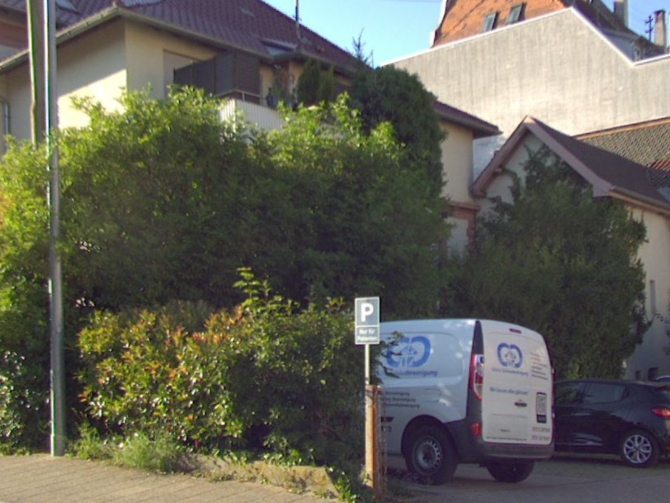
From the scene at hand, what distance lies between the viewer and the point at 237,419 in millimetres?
7911

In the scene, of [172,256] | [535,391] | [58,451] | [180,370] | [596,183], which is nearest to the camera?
[180,370]

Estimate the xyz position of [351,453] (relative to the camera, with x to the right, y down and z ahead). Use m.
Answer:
(0.15, 1.84, 7.62)

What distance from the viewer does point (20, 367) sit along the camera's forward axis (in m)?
10.1

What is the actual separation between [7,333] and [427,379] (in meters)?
5.18

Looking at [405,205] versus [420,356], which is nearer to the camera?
[420,356]

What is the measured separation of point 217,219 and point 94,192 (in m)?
1.84

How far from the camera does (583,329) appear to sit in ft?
62.6

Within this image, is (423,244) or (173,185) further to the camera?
(423,244)

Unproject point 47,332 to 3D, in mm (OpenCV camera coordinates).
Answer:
(-3512, 964, 9975)

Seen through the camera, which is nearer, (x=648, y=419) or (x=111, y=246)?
(x=111, y=246)

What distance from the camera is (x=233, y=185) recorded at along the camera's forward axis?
36.7 feet

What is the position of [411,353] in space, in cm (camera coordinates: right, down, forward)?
(84, 110, 906)

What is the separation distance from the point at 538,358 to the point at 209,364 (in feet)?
12.1

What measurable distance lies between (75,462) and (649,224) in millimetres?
20841

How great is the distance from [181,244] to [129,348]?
2.31 m

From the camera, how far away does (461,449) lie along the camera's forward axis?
339 inches

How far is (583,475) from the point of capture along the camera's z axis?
1160 cm

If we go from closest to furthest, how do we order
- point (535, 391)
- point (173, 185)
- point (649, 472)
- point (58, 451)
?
1. point (535, 391)
2. point (58, 451)
3. point (173, 185)
4. point (649, 472)

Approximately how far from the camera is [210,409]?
8.25 meters

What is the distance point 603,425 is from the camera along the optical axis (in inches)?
530

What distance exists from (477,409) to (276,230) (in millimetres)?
4610

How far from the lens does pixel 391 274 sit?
12888 mm
